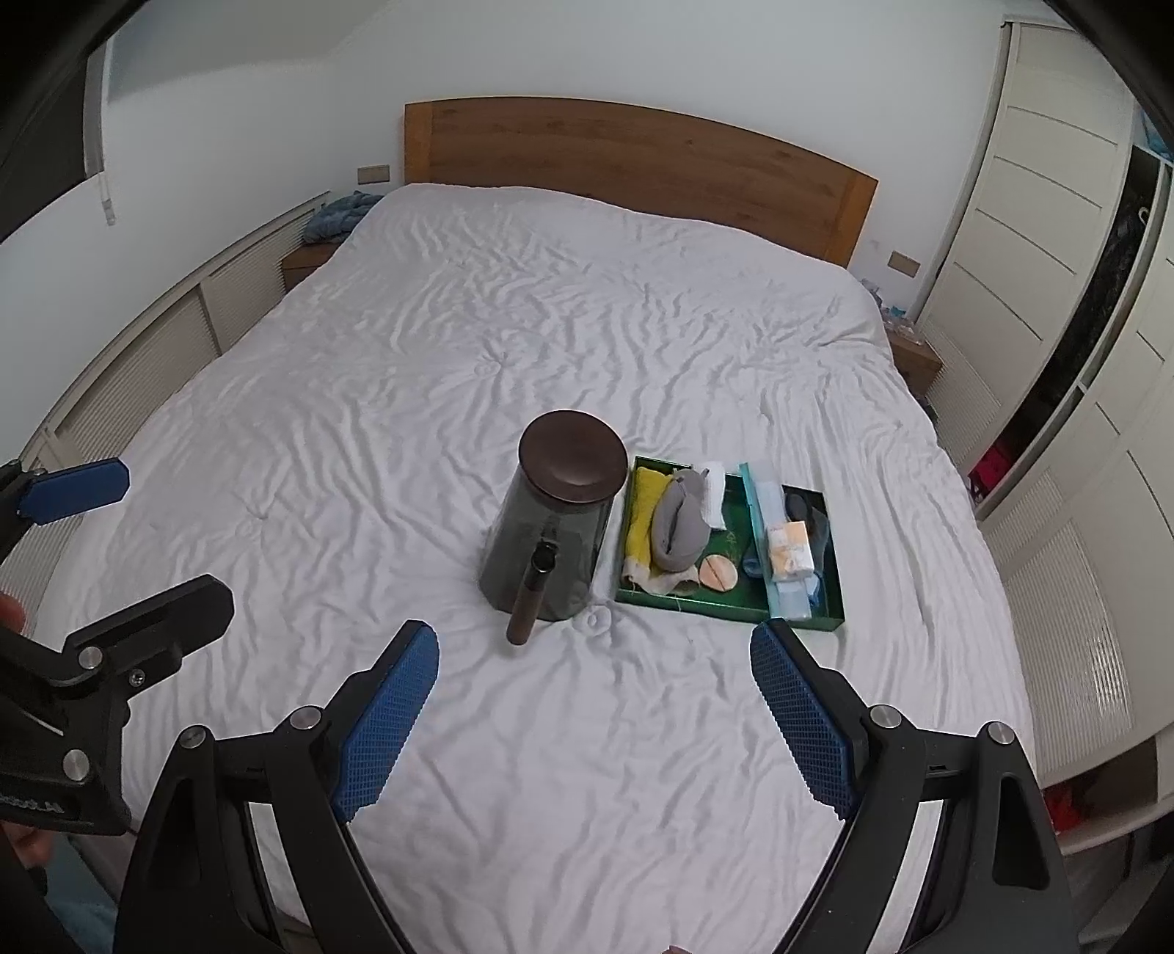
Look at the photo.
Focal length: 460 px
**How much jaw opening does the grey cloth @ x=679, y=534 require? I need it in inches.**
3 in

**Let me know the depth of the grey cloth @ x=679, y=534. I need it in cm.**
58 cm

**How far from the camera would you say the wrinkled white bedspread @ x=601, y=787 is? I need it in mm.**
409 mm

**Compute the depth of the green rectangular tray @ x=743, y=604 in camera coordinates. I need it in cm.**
57 cm

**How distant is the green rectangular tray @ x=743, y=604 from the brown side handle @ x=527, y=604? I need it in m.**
0.30 m

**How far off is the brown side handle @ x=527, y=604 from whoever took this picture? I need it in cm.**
42 cm

